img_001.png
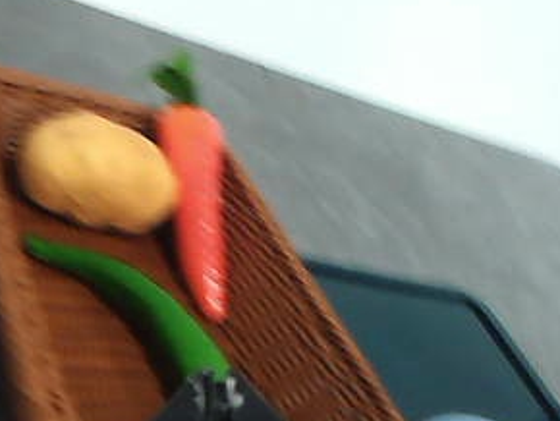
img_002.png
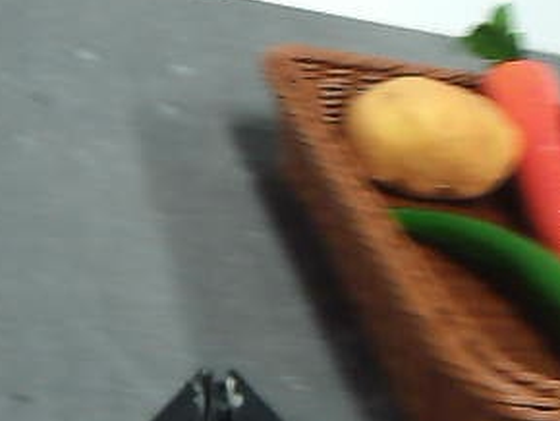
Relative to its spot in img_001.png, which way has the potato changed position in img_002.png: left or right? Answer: right
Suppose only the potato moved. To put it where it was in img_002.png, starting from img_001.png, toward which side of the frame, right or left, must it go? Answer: right
